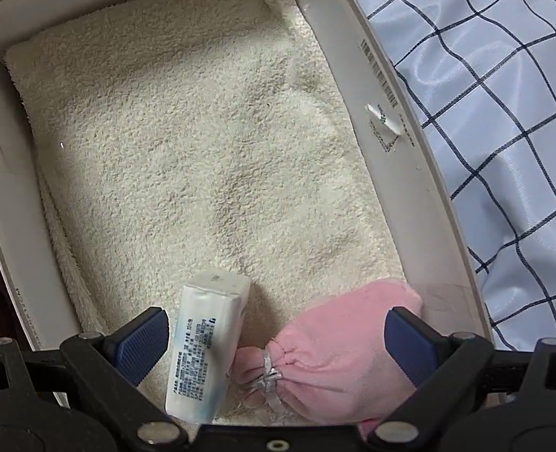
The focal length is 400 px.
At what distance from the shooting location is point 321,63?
23.2 centimetres

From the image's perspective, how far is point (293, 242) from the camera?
241mm

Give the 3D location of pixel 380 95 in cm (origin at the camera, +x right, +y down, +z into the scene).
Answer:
(5.1, -6.5, 19.0)

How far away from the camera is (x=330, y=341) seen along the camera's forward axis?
0.668ft

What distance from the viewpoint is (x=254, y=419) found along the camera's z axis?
0.684 ft

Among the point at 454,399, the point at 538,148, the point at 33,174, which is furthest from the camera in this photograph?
the point at 33,174

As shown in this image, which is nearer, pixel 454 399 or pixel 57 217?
pixel 454 399

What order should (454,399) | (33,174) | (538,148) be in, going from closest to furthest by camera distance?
(454,399) < (538,148) < (33,174)

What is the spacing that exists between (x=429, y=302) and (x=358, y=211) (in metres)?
0.071

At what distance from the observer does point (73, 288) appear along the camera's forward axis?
0.675 feet

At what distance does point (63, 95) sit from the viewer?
0.212 metres

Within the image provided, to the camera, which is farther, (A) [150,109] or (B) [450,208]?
(A) [150,109]

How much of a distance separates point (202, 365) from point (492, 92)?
0.194 m

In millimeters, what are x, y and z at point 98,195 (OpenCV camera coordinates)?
(-107, -18, 224)

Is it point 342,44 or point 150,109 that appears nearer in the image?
point 342,44

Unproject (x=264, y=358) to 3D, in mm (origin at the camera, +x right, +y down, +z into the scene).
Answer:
(-7, 71, 209)

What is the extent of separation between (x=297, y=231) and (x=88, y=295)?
12.9cm

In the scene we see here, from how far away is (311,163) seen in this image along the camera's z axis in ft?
0.807

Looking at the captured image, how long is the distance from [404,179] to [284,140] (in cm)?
7.9

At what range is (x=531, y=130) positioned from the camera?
16.3cm

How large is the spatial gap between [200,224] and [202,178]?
0.027m

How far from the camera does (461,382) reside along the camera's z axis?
7.2 cm

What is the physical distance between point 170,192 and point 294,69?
0.107m
